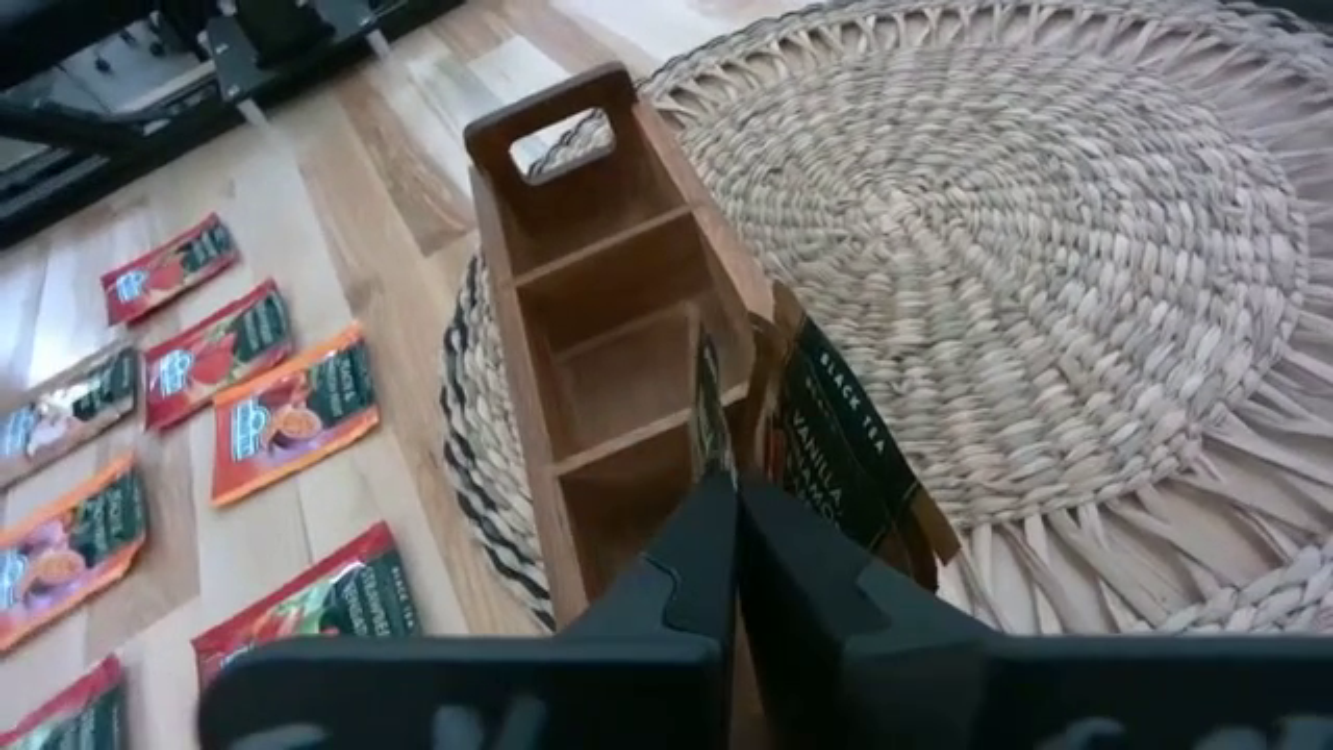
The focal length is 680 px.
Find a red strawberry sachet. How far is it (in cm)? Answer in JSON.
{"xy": [215, 355], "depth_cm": 33.0}
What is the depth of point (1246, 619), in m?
0.155
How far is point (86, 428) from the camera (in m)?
0.324
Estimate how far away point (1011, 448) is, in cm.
19.6
